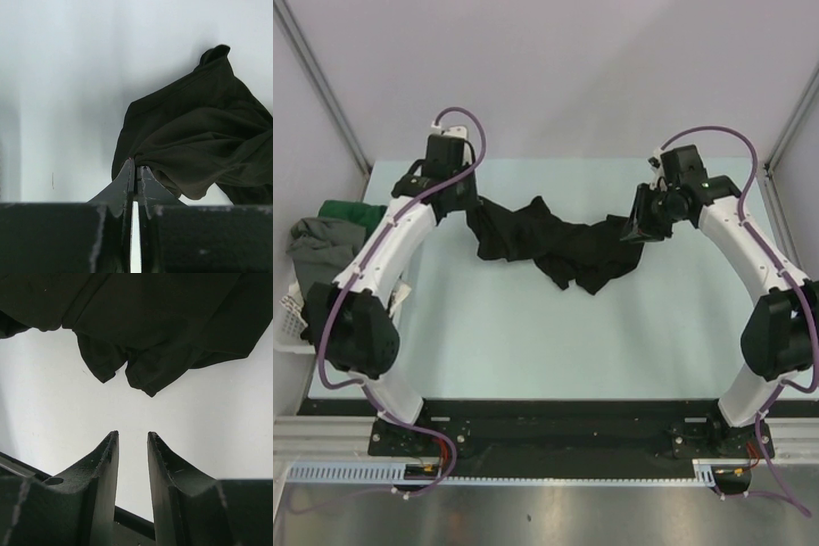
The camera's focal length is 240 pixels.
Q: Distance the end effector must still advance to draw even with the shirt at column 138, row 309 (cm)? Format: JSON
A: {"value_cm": 14.6}
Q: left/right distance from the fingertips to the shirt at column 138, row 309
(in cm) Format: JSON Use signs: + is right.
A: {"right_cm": 0.5}
